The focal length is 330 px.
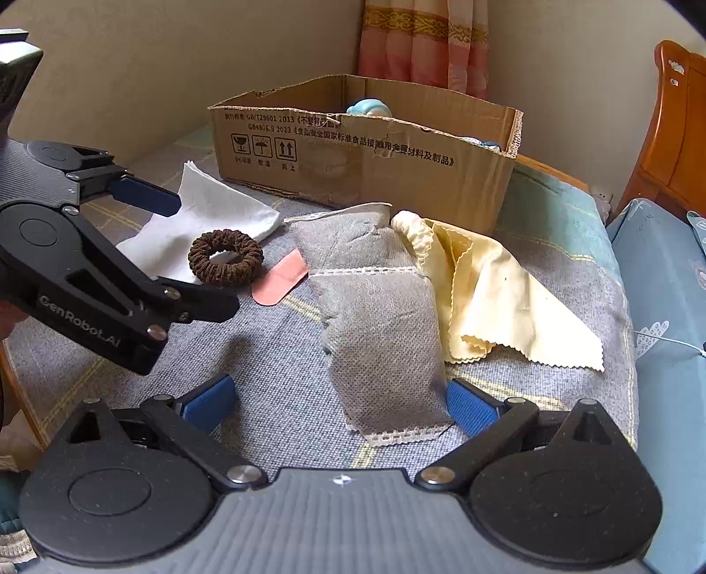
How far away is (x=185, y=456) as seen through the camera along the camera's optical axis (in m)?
0.063

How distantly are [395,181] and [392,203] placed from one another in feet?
0.058

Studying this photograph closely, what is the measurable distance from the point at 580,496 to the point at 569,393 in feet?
0.435

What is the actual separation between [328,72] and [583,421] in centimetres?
84.3

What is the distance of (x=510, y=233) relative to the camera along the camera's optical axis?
0.246 m

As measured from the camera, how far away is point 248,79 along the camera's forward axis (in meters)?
0.470

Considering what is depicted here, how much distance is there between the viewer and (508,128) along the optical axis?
33.9 cm

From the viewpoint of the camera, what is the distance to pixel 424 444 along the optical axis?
135mm

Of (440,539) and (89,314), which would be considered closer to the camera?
(440,539)

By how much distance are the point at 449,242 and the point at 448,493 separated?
0.161 meters

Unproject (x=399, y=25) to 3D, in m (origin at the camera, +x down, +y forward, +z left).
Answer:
(-0.705, 0.605, -0.144)

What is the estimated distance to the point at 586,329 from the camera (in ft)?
0.551

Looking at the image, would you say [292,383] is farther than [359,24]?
No

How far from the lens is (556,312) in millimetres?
178

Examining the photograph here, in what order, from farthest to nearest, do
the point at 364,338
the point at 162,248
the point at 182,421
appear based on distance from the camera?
the point at 162,248 → the point at 364,338 → the point at 182,421

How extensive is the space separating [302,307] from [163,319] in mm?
87

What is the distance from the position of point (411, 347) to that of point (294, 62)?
66.8 cm

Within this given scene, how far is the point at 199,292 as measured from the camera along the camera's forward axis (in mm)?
139

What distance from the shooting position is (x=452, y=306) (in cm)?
17.8

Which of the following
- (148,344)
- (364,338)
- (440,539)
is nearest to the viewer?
(440,539)

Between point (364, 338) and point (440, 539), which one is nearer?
point (440, 539)

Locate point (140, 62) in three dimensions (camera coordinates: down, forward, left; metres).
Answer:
(-0.321, 0.284, 0.269)

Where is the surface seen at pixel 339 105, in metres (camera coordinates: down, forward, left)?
(-0.287, 0.418, 0.004)
